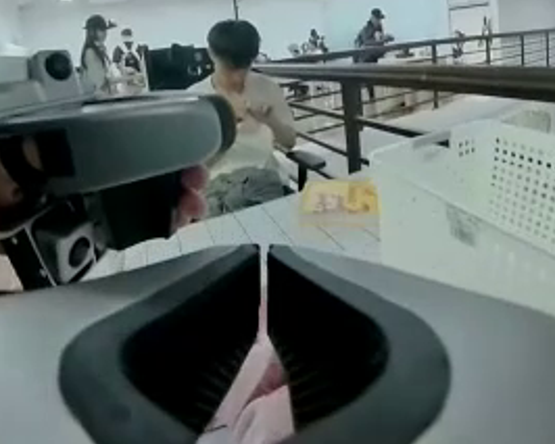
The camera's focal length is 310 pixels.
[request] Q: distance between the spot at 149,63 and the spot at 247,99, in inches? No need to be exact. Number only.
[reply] 38
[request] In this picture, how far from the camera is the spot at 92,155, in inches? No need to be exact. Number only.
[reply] 4
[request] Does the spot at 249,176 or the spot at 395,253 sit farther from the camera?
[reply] spot at 249,176
